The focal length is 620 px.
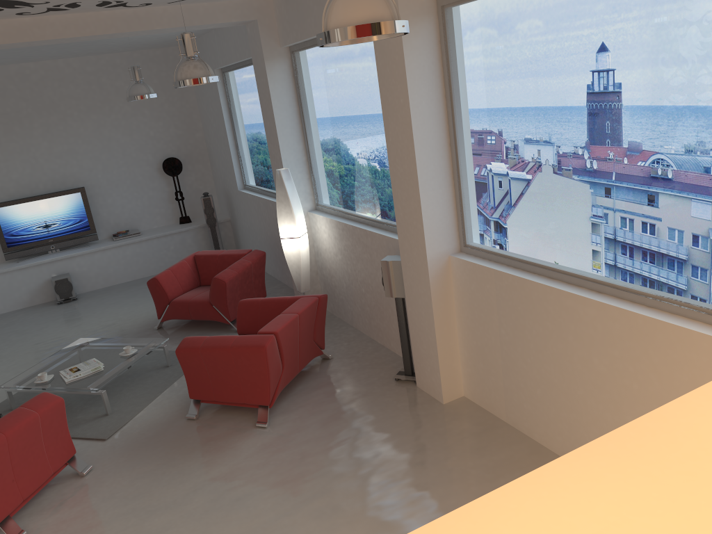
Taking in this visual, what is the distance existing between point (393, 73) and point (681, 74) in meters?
2.03

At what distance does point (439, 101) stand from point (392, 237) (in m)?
1.42

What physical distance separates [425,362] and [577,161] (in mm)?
2173

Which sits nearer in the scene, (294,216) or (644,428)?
(644,428)

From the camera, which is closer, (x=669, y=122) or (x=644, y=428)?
(x=644, y=428)

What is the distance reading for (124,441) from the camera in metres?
5.08

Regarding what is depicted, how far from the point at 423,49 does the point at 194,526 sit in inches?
138

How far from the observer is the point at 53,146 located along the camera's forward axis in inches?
378

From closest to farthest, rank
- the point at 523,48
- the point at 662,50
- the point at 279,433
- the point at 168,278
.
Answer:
the point at 662,50 < the point at 523,48 < the point at 279,433 < the point at 168,278

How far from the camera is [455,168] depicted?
4.49m

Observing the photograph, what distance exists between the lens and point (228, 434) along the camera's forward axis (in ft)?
16.2

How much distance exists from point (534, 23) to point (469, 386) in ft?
8.92

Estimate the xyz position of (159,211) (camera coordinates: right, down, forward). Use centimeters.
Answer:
(-335, -94, 1052)

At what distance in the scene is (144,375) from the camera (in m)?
6.29

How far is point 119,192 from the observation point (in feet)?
33.4

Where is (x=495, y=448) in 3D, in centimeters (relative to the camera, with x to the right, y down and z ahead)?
(97, 126, 428)

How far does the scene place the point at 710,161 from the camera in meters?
2.78

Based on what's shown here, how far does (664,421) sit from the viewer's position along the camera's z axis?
4.49 ft

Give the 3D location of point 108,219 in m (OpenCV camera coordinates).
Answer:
(-4.08, -0.79, 10.18)

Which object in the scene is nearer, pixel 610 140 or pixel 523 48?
pixel 610 140

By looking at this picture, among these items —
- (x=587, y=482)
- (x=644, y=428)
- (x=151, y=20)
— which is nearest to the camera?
(x=587, y=482)

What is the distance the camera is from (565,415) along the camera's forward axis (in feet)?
12.9

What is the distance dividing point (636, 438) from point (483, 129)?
311 centimetres
